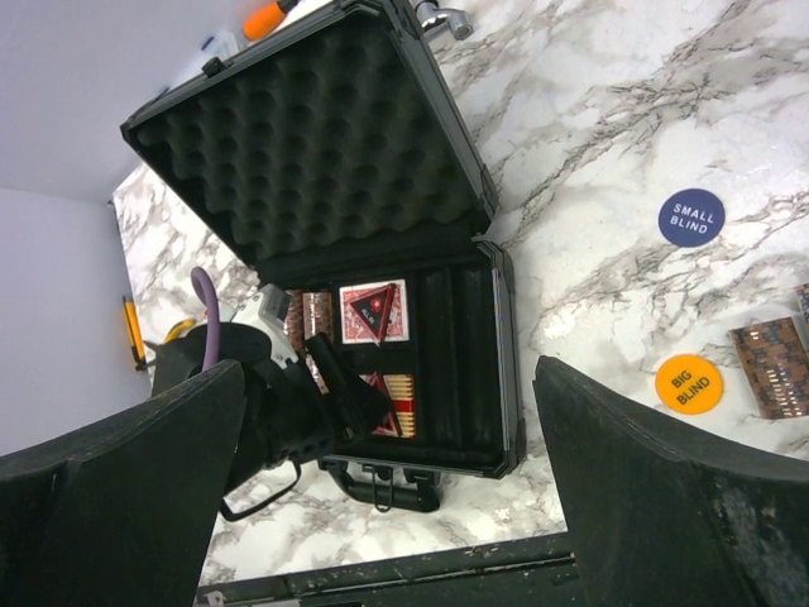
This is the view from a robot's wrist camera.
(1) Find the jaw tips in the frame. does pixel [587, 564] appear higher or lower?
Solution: Lower.
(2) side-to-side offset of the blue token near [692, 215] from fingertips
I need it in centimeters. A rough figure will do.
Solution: 24 centimeters to the right.
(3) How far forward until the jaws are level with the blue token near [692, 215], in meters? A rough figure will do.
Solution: 0.23 meters.
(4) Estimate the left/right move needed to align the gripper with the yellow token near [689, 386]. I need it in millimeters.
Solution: 236 millimeters to the right.
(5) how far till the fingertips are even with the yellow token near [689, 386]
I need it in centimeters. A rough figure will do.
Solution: 13 centimeters.
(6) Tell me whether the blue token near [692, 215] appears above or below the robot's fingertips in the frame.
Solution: Above.
